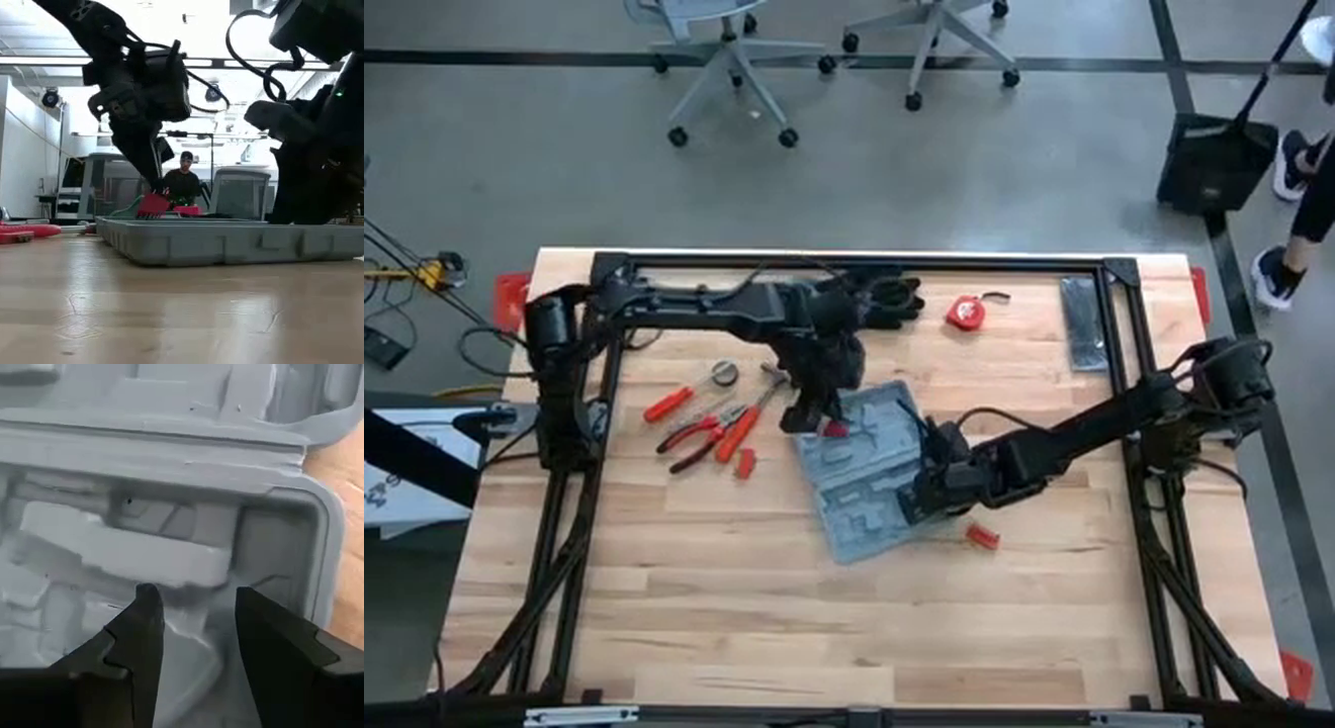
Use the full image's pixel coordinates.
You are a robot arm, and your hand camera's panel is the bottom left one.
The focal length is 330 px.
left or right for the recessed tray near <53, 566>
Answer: left
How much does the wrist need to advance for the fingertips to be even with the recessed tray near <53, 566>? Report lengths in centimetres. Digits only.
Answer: 2.9
